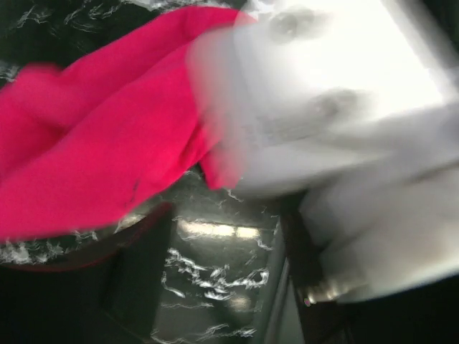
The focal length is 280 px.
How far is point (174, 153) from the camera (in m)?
0.296
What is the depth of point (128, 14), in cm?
29.1
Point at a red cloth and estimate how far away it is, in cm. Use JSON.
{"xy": [99, 132], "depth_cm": 25.4}
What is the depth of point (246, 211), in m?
0.376
